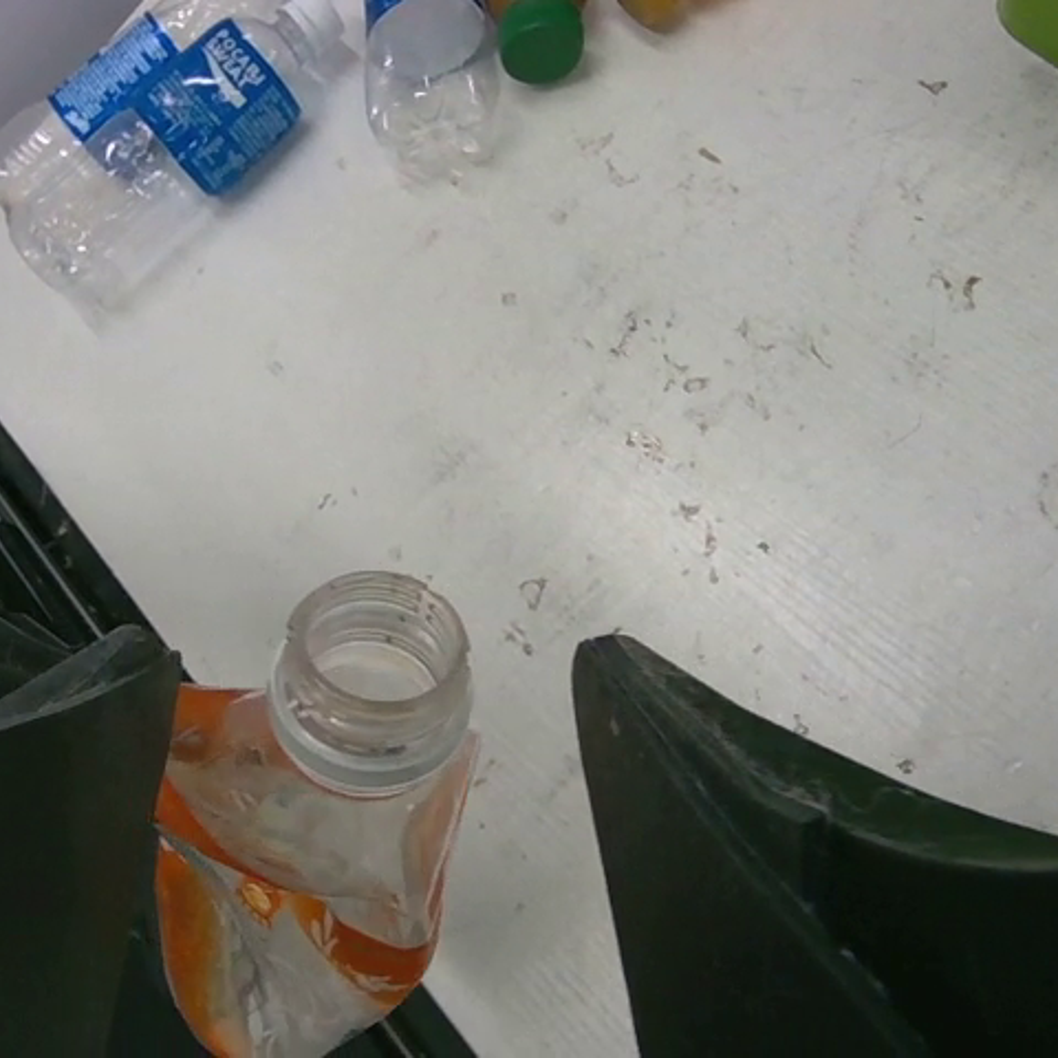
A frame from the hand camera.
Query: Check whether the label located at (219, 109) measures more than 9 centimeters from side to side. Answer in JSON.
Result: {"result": false}
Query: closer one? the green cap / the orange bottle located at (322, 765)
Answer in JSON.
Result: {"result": "orange bottle"}
